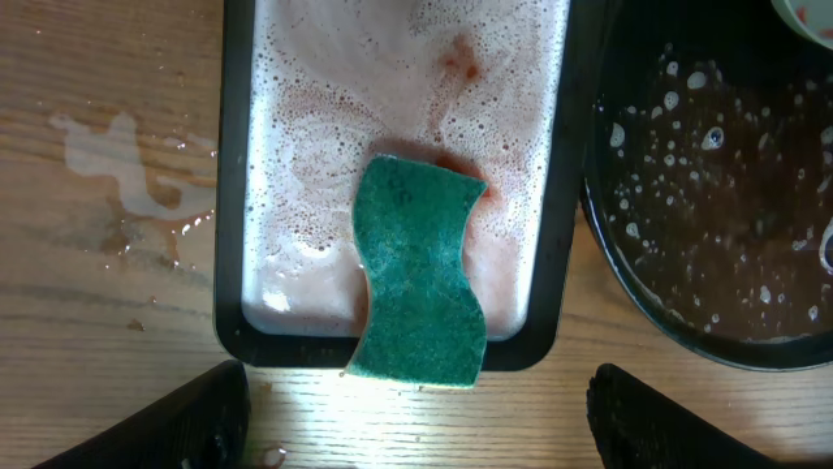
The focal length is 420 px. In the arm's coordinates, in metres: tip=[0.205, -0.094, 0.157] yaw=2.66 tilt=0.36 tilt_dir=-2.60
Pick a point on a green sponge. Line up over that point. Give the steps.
Green sponge: at (419, 266)
Spot straight below the gripper: (370, 261)
Offset right in the picture ≈ 0.026 m
Offset up in the picture ≈ -0.004 m
Picture right, in the arm's axes = (cos(yaw), sin(yaw)) = (cos(2.66), sin(2.66)) = (-0.886, 0.463)
Picture up, in the arm's axes = (-sin(yaw), cos(yaw)) = (-0.463, -0.886)
Move = offset right · picture right + offset up · picture up = 0.026 · (-0.886, 0.463) + (-0.004) · (-0.463, -0.886) = (-0.021, 0.016) m
New position = tip + move = (0.205, -0.094) + (-0.021, 0.016) = (0.184, -0.078) m
Length of the move = √((-0.021)² + 0.016²) = 0.026 m
Lined up before the move (within 0.02 m)? 0.026 ≥ 0.02, so no
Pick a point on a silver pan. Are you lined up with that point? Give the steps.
Silver pan: at (234, 196)
Spot straight below the gripper: (370, 261)
Offset right in the picture ≈ -0.073 m
Offset up in the picture ≈ 0.033 m
Picture right, in the arm's axes = (cos(yaw), sin(yaw)) = (cos(2.66), sin(2.66)) = (-0.886, 0.463)
Picture up, in the arm's axes = (-sin(yaw), cos(yaw)) = (-0.463, -0.886)
Move = offset right · picture right + offset up · picture up = -0.073 · (-0.886, 0.463) + 0.033 · (-0.463, -0.886) = (0.049, -0.063) m
New position = tip + move = (0.205, -0.094) + (0.049, -0.063) = (0.254, -0.157) m
Length of the move = √(0.049² + (-0.063)²) = 0.080 m
Lined up (within 0.02 m)? 0.080 ≥ 0.02, so no
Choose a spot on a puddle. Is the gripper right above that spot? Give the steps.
Puddle: at (117, 164)
Spot straight below the gripper: (370, 261)
Offset right in the picture ≈ -0.134 m
Offset up in the picture ≈ 0.049 m
Picture right, in the arm's axes = (cos(yaw), sin(yaw)) = (cos(2.66), sin(2.66)) = (-0.886, 0.463)
Picture up, in the arm's axes = (-sin(yaw), cos(yaw)) = (-0.463, -0.886)
Move = offset right · picture right + offset up · picture up = -0.134 · (-0.886, 0.463) + 0.049 · (-0.463, -0.886) = (0.096, -0.105) m
New position = tip + move = (0.205, -0.094) + (0.096, -0.105) = (0.301, -0.199) m
Length of the move = √(0.096² + (-0.105)²) = 0.142 m
Lined up (within 0.02 m)? 0.142 ≥ 0.02, so no
